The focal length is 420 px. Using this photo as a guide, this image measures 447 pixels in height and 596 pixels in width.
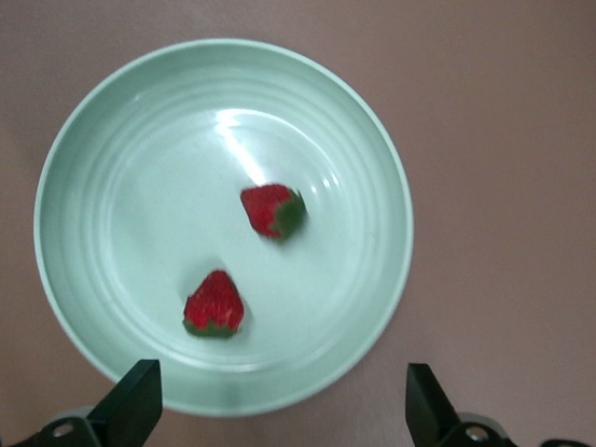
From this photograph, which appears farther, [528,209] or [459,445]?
[528,209]

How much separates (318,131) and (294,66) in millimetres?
37

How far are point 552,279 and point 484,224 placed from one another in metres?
0.054

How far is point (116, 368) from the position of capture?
0.728 feet

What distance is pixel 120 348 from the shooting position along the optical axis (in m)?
0.226

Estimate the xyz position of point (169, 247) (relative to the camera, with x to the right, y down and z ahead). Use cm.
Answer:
(-7.2, 1.3, 23.8)

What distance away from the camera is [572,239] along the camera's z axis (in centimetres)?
24.8

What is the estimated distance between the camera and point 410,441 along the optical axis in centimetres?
24.3

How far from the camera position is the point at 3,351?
241mm

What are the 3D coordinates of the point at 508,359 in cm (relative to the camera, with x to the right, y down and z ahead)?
(12.7, 8.2, 24.5)

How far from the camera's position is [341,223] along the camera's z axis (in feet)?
0.784

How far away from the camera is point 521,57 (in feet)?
0.819

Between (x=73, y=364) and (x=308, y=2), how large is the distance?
252 millimetres

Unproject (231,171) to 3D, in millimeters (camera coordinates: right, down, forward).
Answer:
(-38, -29, 240)

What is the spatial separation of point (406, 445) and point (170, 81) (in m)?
0.250

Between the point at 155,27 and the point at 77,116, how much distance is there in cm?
7.2

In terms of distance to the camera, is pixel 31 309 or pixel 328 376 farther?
pixel 31 309

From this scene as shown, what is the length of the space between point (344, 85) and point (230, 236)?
10.4 cm

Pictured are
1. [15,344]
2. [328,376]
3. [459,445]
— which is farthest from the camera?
[15,344]

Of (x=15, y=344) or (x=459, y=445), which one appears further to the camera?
(x=15, y=344)

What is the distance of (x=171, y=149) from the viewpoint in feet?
0.784

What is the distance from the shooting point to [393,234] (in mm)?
227

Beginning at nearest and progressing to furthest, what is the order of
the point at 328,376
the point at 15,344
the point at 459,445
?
the point at 459,445 → the point at 328,376 → the point at 15,344
